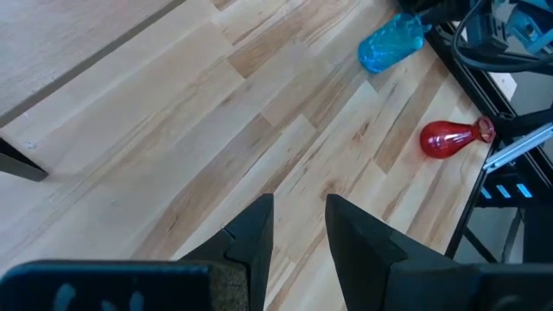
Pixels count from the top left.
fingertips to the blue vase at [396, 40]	167 millimeters right, 79 millimeters up, 361 millimeters forward
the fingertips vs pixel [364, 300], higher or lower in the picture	higher
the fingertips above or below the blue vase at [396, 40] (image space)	below
